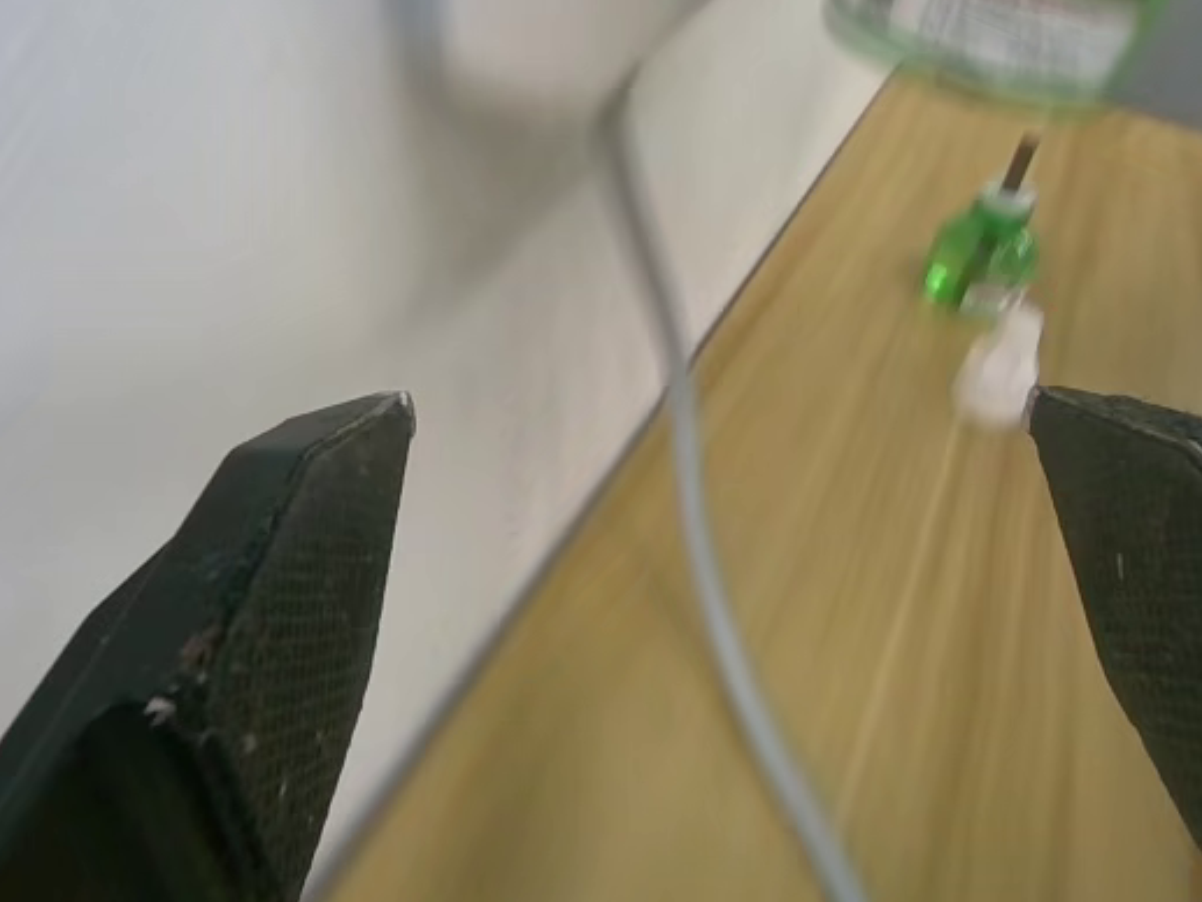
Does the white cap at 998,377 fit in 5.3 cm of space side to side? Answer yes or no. yes
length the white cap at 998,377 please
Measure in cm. roughly 4 cm
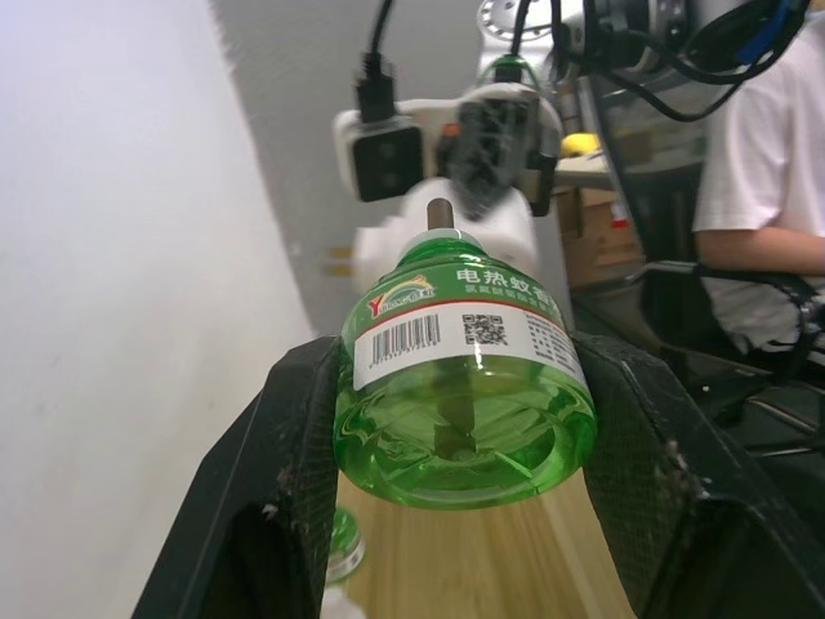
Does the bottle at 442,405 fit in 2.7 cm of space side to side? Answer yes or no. no
